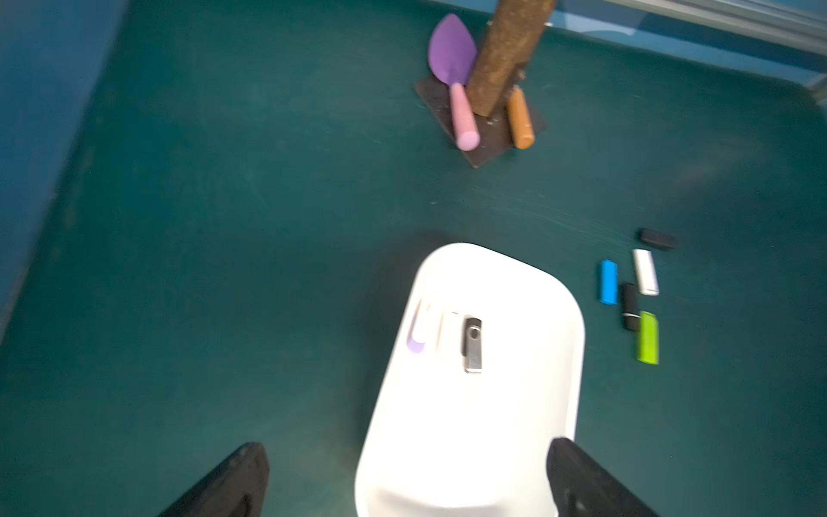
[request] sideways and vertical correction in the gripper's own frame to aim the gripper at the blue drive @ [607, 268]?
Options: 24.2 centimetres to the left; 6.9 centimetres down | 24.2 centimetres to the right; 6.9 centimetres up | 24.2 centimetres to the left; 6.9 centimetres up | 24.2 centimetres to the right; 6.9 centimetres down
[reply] 24.2 centimetres to the right; 6.9 centimetres down
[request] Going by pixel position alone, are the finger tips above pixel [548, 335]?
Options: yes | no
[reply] no
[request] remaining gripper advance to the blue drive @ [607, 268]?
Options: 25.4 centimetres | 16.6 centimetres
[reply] 25.4 centimetres
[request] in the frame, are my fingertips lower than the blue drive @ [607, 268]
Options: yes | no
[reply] yes
